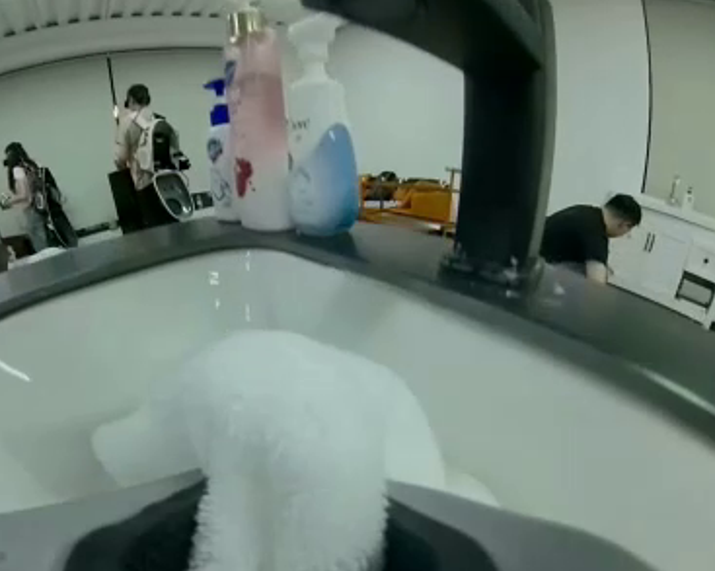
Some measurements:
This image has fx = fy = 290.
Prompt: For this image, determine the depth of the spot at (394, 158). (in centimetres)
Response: 371cm

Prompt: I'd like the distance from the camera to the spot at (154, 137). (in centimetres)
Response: 185cm

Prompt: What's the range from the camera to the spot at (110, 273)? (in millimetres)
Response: 205mm

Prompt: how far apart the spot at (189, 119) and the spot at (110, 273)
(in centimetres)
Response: 429cm

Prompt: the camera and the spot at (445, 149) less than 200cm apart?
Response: No

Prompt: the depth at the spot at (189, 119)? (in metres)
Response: 3.32m

